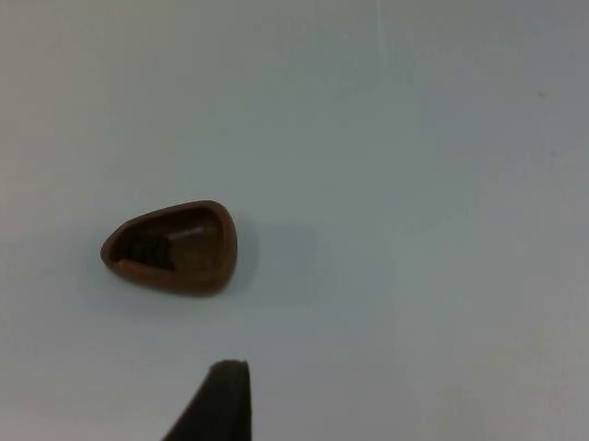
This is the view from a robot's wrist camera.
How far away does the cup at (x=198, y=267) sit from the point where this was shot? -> I'd estimate 18.5 inches.
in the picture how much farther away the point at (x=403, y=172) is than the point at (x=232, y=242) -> Approximately 2.8 inches.
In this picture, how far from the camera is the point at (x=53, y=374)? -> That's 16.5 inches.
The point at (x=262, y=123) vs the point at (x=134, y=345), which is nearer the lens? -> The point at (x=134, y=345) is nearer.
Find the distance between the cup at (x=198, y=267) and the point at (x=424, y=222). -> approx 6.8 inches
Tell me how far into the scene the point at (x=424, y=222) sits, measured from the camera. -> Roughly 19.8 inches from the viewpoint.
